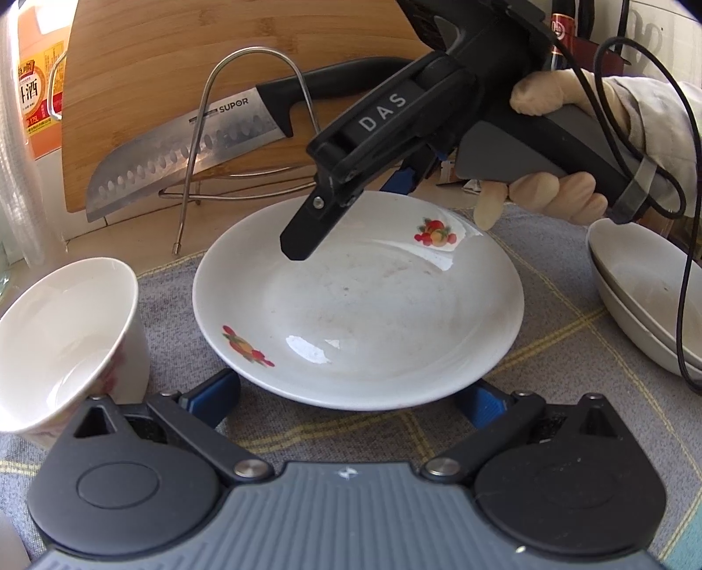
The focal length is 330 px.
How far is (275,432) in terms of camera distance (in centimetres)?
13.3

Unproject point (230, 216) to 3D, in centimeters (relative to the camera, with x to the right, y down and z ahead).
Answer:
(-10.9, -6.7, 28.3)

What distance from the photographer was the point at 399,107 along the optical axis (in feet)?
0.35

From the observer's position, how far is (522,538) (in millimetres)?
37

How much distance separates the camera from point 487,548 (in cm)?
3.7

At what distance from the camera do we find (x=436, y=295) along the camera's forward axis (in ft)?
0.64

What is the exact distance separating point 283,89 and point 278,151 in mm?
50

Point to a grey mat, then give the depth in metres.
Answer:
(549, 280), 0.217 metres

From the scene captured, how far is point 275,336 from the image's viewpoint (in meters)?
0.17

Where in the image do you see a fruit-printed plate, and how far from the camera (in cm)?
(359, 307), 18.8 cm

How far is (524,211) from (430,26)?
22.4 cm

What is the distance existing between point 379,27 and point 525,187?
0.20 meters

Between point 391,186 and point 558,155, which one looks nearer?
point 558,155

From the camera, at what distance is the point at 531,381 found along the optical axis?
0.15 metres

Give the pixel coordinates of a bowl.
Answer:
(66,346)

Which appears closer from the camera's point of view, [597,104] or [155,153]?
[597,104]

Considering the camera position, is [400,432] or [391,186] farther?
[391,186]

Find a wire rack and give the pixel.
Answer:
[245,131]

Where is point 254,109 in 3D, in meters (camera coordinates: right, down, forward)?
(-0.070, -0.133, 0.210)

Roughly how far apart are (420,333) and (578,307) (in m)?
0.13

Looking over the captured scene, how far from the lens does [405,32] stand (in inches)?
8.79

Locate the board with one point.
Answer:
(219, 48)
